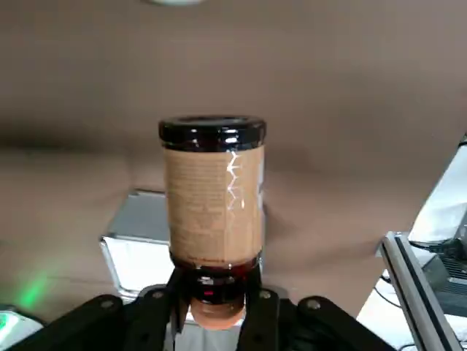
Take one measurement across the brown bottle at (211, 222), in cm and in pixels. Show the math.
Actual size ≈ 3.9 cm
Endpoints: (168, 222), (262, 222)
Apparent size = 262 - 168 = 94 px
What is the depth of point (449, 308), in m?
0.56
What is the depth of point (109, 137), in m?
0.45
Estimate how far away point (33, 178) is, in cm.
52.4
